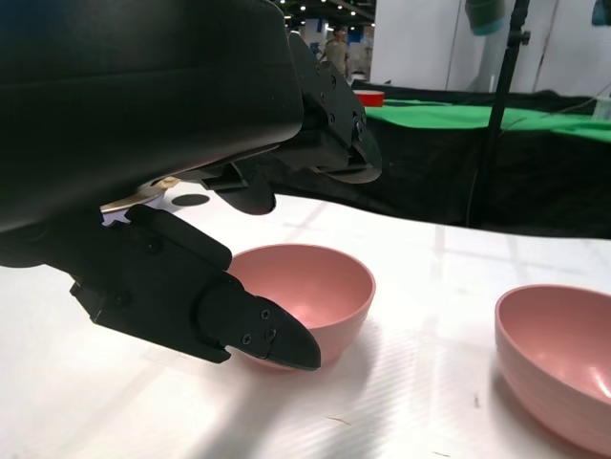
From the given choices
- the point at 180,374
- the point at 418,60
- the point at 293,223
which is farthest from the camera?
the point at 418,60

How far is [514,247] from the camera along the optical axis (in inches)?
18.52

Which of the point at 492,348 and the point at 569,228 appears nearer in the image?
the point at 492,348

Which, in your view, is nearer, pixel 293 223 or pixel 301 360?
pixel 301 360

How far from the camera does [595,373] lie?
0.251m

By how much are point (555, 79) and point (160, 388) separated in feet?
6.417

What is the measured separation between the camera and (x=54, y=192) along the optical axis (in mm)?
60

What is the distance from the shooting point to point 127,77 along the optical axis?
61 millimetres

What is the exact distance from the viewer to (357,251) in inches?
17.29

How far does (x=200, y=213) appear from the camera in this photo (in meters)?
0.524

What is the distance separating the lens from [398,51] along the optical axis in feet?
7.039

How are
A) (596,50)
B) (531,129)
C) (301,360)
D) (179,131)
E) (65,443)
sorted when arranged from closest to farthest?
1. (179,131)
2. (301,360)
3. (65,443)
4. (531,129)
5. (596,50)

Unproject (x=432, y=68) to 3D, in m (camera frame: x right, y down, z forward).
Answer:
(0.612, -0.806, 1.883)

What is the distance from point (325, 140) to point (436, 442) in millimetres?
189

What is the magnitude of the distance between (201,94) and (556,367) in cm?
29.4

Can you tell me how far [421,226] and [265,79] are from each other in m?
0.472

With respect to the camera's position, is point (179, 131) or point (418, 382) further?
point (418, 382)

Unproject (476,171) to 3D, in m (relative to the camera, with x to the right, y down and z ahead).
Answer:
(0.354, -0.123, 0.803)

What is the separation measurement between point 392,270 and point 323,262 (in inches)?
4.84

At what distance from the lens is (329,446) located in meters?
0.208

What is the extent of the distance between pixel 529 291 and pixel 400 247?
0.662 feet

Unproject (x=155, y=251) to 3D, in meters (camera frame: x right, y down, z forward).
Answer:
(-0.037, 0.005, 0.089)

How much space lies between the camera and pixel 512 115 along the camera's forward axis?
852 mm
